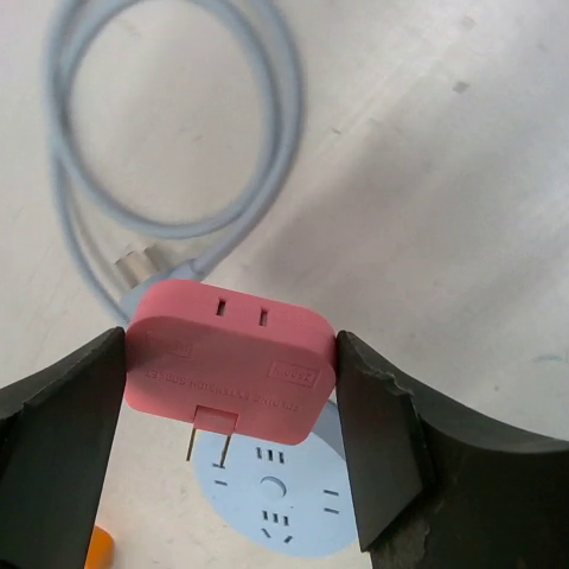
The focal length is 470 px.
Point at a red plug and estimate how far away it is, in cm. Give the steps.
Pixel: (229, 362)
Opposite edges: (127, 354), (325, 401)
Span in pixels = sqrt((325 - 127)^2 + (401 - 354)^2) = 204 px
True span: about 6.2 cm
Depth = focal length * true span / span in pixels = 470 * 6.2 / 204 = 14.3 cm
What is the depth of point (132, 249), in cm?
27.3
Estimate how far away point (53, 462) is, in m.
0.092
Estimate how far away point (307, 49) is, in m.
0.197
